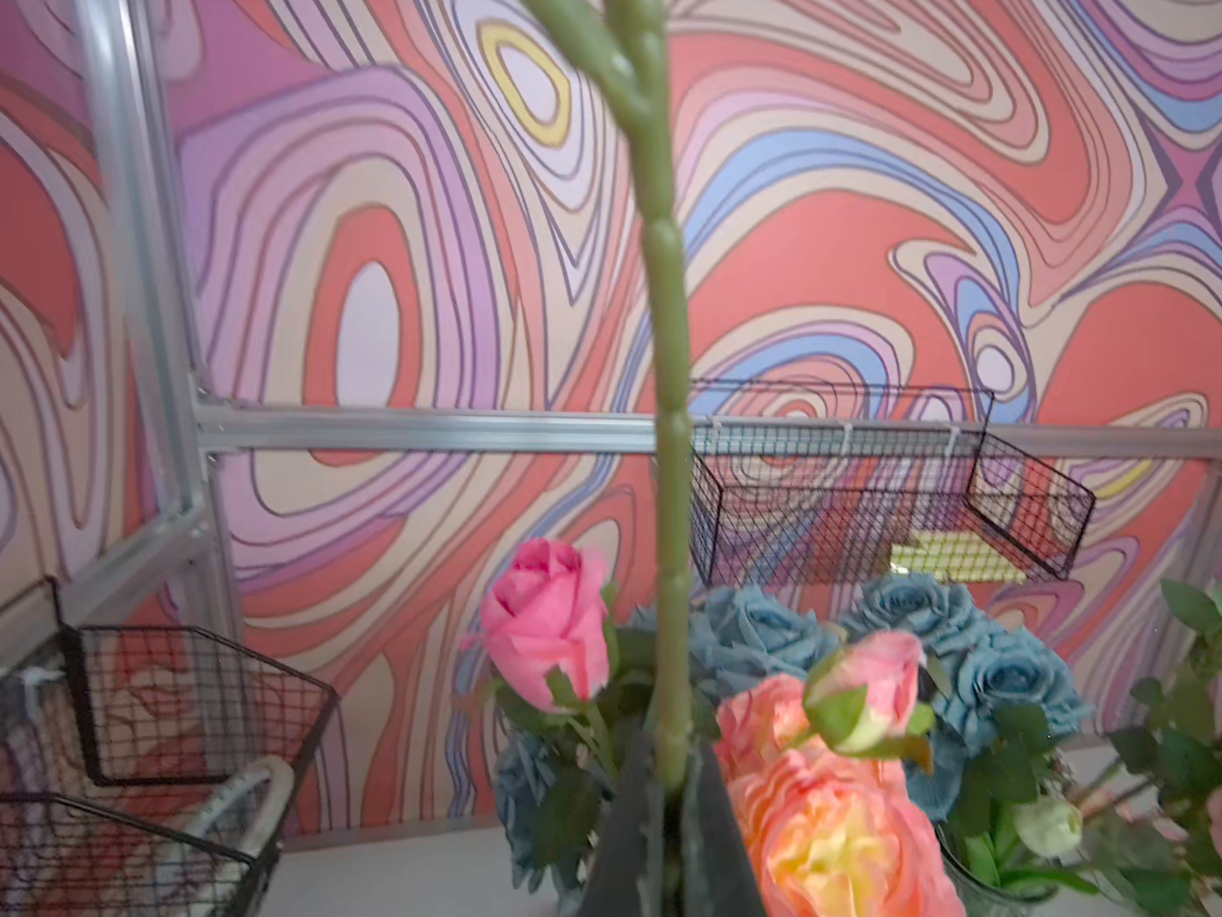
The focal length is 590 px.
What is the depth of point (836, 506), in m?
0.714
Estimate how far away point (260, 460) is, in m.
0.547
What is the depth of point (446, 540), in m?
0.615
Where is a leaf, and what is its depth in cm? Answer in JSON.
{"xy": [1195, 611], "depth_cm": 42.1}
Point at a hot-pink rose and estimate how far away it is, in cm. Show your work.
Pixel: (546, 611)
Opposite edges: (483, 626), (602, 624)
Span in pixels = √((602 - 483)² + (626 - 624)²) = 119 px
Physical span ≈ 4.2 cm
Distance = focal length · physical span / span in pixels = 590 · 4.2 / 119 = 20.8 cm
